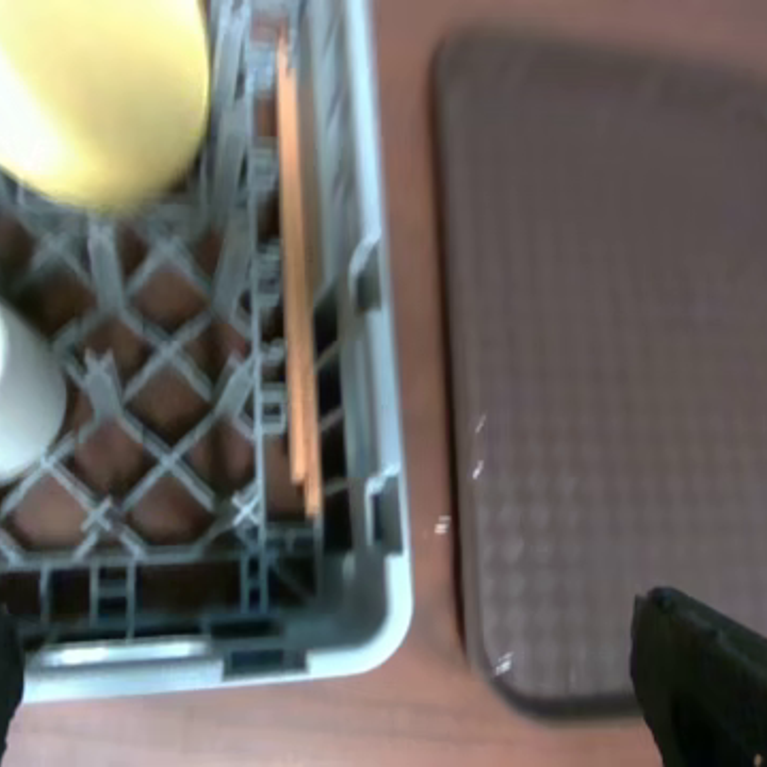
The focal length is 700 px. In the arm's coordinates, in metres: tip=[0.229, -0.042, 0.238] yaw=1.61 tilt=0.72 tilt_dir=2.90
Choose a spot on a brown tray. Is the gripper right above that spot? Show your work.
Brown tray: pixel (680, 461)
Where the gripper would land: (193, 569)
Offset right in the picture ≈ 0.279 m
Offset up in the picture ≈ 0.060 m
Picture right, in the arm's axes = (cos(yaw), sin(yaw)) = (cos(1.61), sin(1.61)) = (-0.039, 0.999)
Picture up, in the arm's axes = (-sin(yaw), cos(yaw)) = (-0.999, -0.039)
Move = offset right · picture right + offset up · picture up = 0.279 · (-0.039, 0.999) + 0.060 · (-0.999, -0.039) = (-0.071, 0.276) m
Goal = tip + move = (0.229, -0.042) + (-0.071, 0.276) = (0.158, 0.234) m
Length of the move = √((-0.071)² + 0.276²) = 0.285 m
Lined up (within 0.02 m)? 0.285 ≥ 0.02, so no
